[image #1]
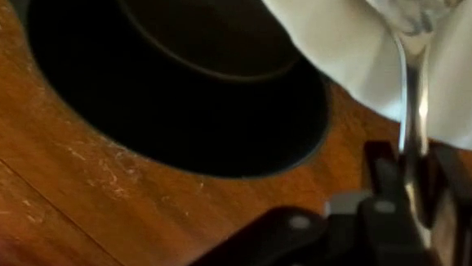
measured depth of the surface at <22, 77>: 0.251 m
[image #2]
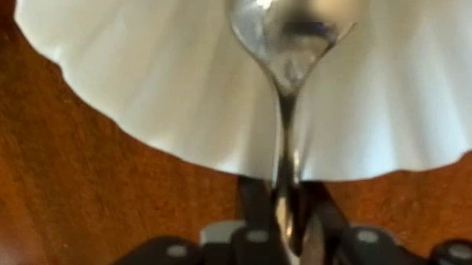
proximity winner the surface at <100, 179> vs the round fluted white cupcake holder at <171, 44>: the round fluted white cupcake holder at <171, 44>
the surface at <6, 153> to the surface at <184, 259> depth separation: 0.136 m
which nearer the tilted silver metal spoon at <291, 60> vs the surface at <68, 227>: the tilted silver metal spoon at <291, 60>
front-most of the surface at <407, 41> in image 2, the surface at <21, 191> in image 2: the surface at <407, 41> in image 2
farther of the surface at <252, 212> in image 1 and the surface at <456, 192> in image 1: the surface at <252, 212> in image 1
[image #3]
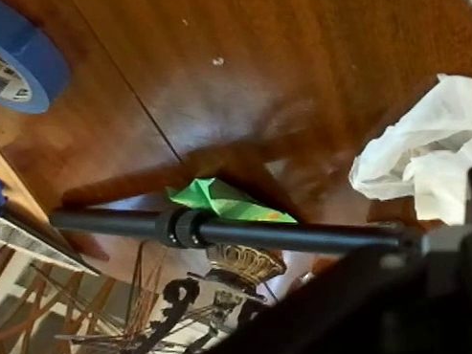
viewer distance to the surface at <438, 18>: 0.290 m
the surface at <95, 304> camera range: 1.752 m
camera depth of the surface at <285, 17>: 0.343 m
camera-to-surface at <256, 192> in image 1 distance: 0.285 m
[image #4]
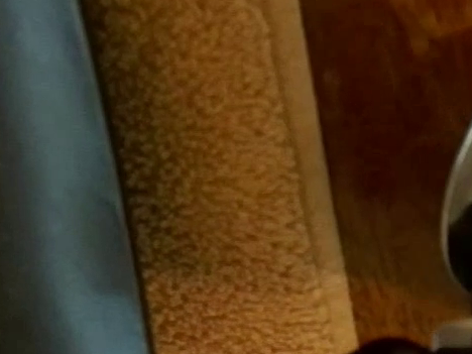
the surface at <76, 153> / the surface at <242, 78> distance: 0.036 m
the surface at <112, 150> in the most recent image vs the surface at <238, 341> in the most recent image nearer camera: the surface at <112, 150> in the most recent image
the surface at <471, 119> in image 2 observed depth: 0.148 m
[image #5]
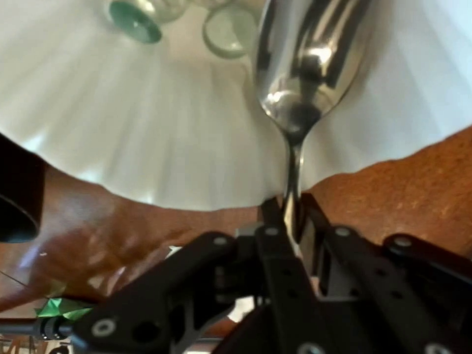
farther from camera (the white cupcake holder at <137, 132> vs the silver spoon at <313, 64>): the white cupcake holder
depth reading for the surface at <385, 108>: 0.142 m
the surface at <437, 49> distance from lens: 0.124 m
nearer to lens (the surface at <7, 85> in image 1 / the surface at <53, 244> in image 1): the surface at <7, 85> in image 1
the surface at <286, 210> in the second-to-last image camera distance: 0.164 m
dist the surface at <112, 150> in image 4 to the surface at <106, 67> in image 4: 0.022 m
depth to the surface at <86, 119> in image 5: 0.139 m
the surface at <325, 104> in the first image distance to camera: 0.179 m
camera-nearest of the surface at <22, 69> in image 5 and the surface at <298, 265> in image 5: the surface at <298, 265> in image 5
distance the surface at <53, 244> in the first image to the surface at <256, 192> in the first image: 0.145 m
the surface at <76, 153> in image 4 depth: 0.140 m
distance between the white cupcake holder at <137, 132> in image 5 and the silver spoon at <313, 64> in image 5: 0.074 m
